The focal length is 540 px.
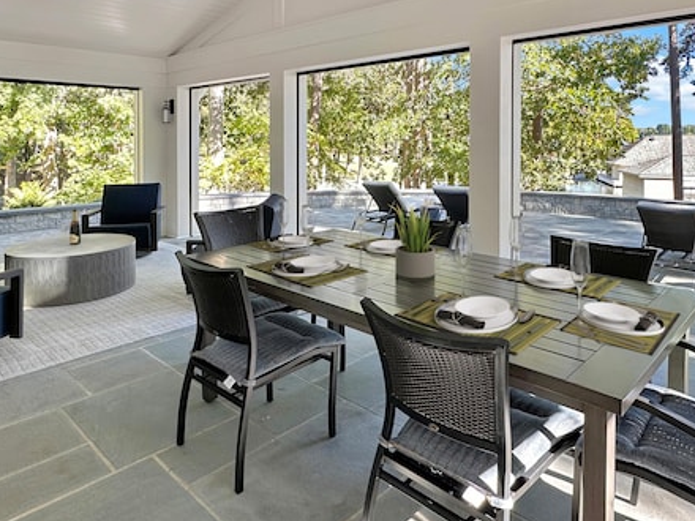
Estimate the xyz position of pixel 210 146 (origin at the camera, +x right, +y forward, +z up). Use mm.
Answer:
(-2829, 11568, 2377)

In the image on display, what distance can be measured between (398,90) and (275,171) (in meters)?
4.93

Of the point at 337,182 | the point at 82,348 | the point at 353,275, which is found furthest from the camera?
the point at 337,182

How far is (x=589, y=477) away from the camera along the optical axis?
4.58 ft

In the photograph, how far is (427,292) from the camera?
7.34 ft

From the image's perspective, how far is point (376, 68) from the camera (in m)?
10.5

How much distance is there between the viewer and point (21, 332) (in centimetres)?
374

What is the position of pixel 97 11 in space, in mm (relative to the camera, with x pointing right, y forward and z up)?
(-2915, 6589, 2903)

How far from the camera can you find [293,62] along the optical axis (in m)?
6.18

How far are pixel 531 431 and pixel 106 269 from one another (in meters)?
4.30

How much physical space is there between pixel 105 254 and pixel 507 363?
438cm

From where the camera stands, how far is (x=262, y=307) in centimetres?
324

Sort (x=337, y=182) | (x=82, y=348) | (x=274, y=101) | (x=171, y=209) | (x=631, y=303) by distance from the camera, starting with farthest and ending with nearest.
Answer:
(x=337, y=182)
(x=171, y=209)
(x=274, y=101)
(x=82, y=348)
(x=631, y=303)

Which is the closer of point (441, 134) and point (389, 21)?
point (389, 21)

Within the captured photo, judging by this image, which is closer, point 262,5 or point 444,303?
point 444,303

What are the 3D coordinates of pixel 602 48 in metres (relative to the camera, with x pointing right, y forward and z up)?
(4.14, 8.72, 3.44)

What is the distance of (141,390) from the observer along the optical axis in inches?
123

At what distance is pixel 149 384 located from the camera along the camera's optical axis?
3206mm

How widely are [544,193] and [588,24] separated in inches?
227

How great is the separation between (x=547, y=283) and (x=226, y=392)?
57.4 inches

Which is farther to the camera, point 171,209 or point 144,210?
point 171,209

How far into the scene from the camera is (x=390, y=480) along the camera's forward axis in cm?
172

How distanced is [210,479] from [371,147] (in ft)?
30.3
